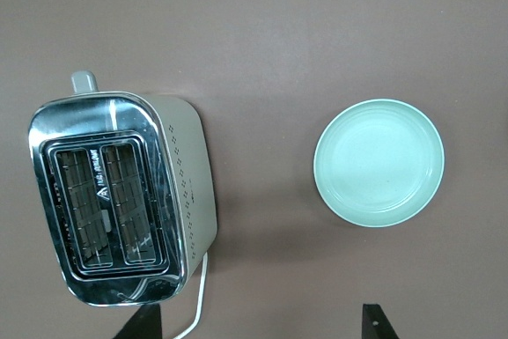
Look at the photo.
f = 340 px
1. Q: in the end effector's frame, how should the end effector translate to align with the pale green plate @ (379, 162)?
15.8cm to the right / 5.9cm up.
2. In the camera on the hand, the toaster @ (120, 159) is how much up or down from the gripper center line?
6.7cm up.
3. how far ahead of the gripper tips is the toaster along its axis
Approximately 22.5cm.
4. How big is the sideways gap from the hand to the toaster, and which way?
17.5cm to the left.
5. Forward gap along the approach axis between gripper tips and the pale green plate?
Approximately 37.9cm.
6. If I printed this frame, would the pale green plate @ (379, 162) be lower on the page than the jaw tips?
No.
